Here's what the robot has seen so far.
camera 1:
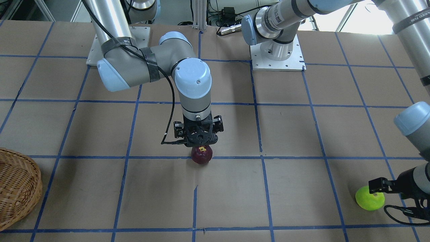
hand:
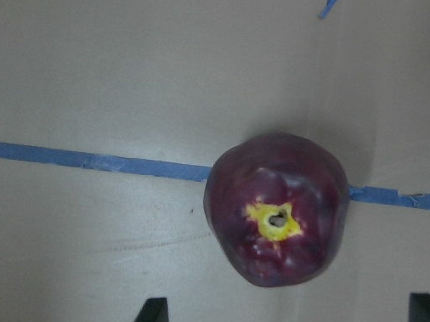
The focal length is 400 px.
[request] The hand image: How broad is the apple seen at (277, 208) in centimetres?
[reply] I'd estimate 7.0 centimetres.
